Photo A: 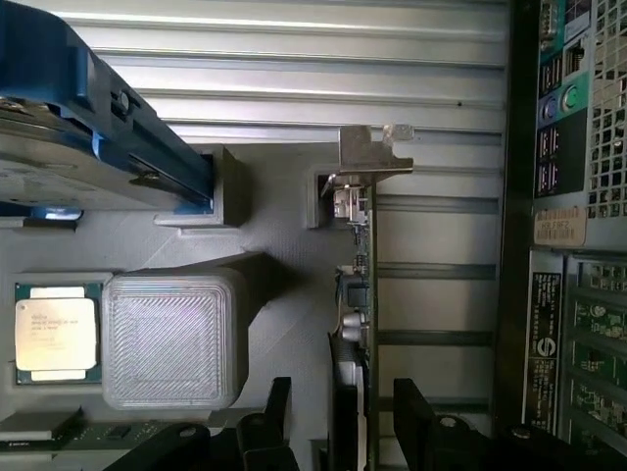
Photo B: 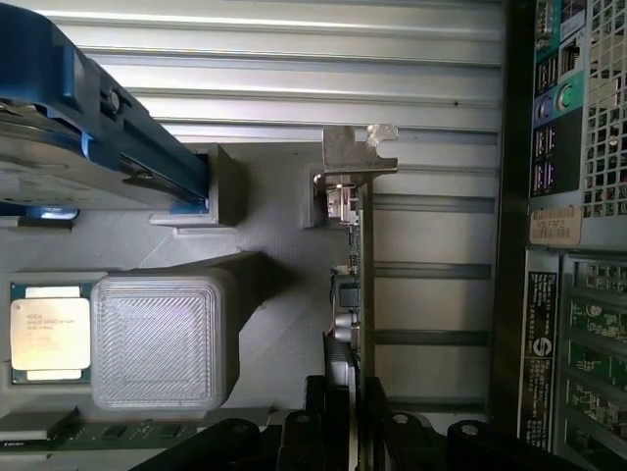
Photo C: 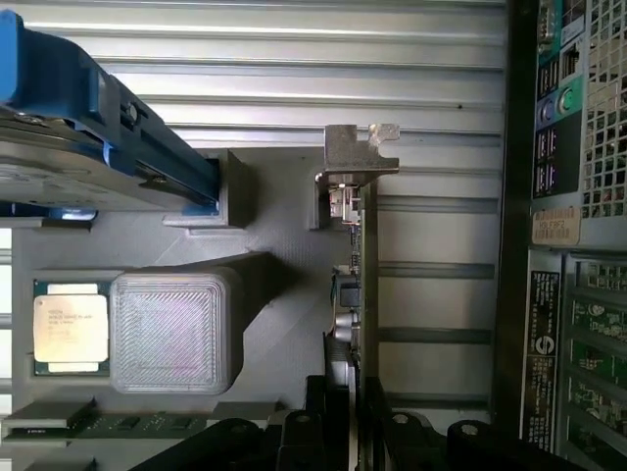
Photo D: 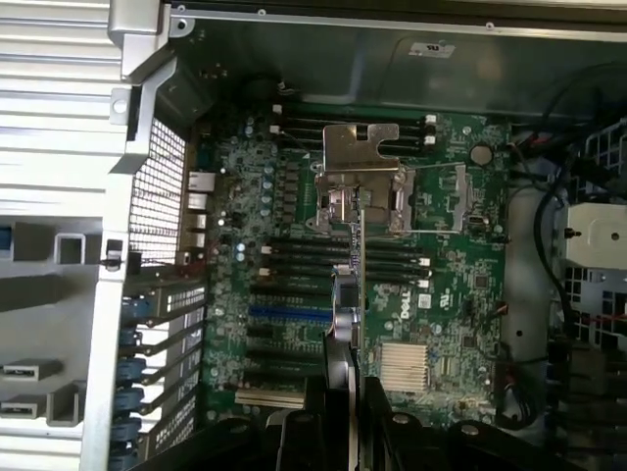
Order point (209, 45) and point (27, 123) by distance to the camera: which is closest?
point (209, 45)
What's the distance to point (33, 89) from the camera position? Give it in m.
0.419
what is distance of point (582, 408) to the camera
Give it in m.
0.322
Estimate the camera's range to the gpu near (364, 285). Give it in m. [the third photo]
0.141
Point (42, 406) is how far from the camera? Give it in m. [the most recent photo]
0.379
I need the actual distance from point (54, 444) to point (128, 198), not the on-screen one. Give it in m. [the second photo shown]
0.133
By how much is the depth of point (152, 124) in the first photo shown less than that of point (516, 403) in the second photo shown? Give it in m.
0.095
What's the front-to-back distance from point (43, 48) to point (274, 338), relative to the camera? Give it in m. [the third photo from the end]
0.153
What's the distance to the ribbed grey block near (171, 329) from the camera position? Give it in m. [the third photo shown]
0.087
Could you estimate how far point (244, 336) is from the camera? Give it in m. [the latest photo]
0.377
